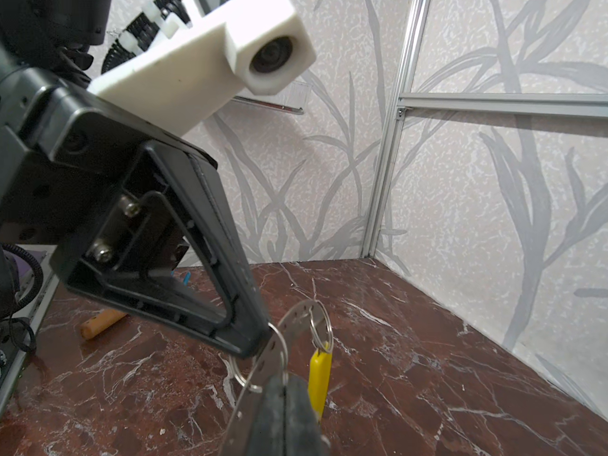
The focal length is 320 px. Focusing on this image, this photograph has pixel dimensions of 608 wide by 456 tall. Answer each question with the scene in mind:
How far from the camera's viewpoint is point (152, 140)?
115 millimetres

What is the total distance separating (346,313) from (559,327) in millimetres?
338

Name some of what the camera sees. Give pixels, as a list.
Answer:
- band (282, 323)

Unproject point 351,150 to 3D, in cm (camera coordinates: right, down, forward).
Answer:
(12.0, -19.0, 83.4)

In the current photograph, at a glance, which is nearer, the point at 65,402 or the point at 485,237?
the point at 65,402

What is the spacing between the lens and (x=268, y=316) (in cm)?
12.1

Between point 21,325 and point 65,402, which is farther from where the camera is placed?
point 21,325

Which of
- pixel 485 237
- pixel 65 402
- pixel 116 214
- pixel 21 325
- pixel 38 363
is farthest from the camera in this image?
pixel 485 237

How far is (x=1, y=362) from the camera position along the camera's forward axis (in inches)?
13.39

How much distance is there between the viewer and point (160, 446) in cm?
31.8

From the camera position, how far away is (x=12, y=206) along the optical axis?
0.10m

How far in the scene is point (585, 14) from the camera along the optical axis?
1.702 feet

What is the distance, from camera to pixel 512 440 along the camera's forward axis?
0.42 metres

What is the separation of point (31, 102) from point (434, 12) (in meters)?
0.88

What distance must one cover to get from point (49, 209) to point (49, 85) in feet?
0.13

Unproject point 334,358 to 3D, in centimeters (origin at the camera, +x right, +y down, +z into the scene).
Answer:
(4.2, 17.7, 48.6)

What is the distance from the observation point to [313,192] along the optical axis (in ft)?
2.71

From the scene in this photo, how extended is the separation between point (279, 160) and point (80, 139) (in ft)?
2.20
